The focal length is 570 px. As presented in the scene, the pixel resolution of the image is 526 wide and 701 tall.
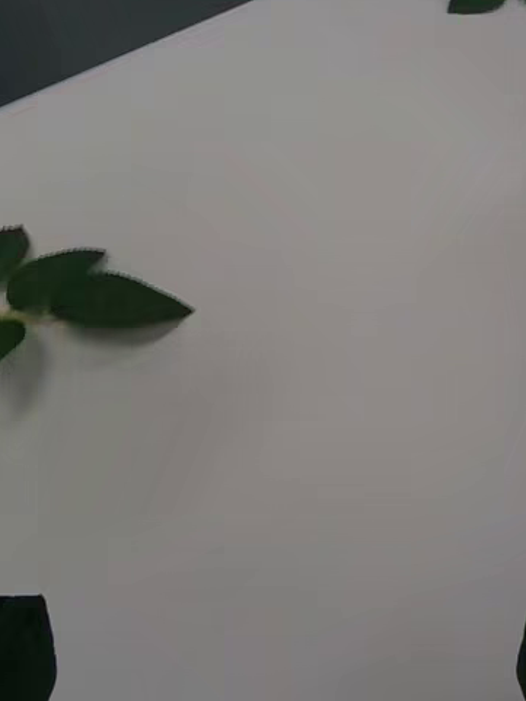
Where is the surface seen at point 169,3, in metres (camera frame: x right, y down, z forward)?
(-0.245, -0.912, 1.468)

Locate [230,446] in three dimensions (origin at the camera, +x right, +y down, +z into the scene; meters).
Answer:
(-0.017, 0.050, 0.304)

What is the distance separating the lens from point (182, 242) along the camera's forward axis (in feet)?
1.158

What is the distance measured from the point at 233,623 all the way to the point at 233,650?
0.038 feet

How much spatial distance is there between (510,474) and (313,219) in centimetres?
19.4

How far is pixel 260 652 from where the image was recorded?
0.875 feet

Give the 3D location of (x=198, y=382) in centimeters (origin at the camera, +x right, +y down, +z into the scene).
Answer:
(-3.5, 1.7, 31.7)

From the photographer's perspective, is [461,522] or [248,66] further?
[248,66]

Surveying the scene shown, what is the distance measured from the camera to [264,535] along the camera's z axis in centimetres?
28.7

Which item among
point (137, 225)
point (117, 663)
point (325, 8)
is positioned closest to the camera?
point (117, 663)

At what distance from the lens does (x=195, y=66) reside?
417mm

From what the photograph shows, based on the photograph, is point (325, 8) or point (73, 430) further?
point (325, 8)

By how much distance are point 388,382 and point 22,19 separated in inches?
59.83

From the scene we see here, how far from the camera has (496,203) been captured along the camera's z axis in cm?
38.8

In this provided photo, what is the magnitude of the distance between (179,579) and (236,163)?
258 millimetres

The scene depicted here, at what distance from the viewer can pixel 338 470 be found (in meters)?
0.304

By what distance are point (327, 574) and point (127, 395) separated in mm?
138

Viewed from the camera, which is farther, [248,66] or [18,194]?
[248,66]

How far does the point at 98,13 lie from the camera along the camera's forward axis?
4.691ft

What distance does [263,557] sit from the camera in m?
0.283

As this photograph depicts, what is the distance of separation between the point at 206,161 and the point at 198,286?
0.098 metres

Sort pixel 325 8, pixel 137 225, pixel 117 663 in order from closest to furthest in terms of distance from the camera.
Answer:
pixel 117 663
pixel 137 225
pixel 325 8

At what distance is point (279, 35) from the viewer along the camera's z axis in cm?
43.9
